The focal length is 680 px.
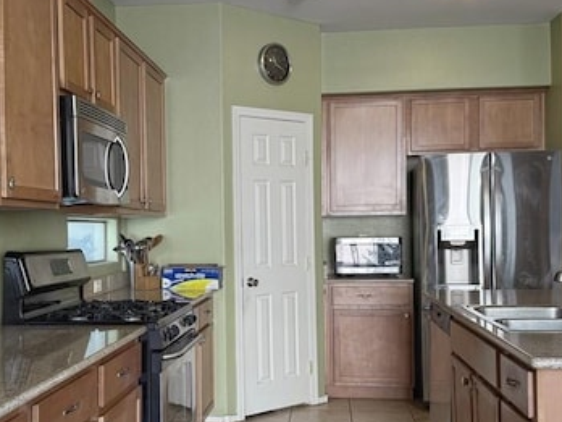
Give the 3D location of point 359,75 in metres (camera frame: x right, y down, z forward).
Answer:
(0.57, -0.99, 5.10)

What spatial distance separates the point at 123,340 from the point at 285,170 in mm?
2596

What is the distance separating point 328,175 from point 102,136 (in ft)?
8.33

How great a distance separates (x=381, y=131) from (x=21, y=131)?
338 cm

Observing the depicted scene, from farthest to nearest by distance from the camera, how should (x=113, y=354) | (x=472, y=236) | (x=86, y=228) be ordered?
1. (x=472, y=236)
2. (x=86, y=228)
3. (x=113, y=354)

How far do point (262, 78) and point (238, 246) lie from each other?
113 cm

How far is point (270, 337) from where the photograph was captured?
179 inches

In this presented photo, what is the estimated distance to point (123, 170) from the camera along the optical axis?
3.10 metres

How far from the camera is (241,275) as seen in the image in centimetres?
440

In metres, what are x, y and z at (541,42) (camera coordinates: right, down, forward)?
(1.84, -1.19, 5.05)

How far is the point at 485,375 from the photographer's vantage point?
2.46 metres

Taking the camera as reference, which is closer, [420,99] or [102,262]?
[102,262]

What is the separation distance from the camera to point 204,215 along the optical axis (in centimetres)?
432

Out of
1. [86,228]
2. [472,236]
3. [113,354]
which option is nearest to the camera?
[113,354]

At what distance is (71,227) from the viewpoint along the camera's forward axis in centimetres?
367

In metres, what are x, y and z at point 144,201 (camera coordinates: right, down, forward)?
(-0.74, -0.05, 3.67)

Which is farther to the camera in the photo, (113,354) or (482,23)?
(482,23)

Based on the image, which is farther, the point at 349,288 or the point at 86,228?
the point at 349,288

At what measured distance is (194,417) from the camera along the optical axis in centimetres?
322

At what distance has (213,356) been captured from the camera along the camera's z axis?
4190 mm

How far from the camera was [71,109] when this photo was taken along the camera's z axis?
8.29 ft

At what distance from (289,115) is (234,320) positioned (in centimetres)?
145

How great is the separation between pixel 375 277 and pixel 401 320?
1.27ft
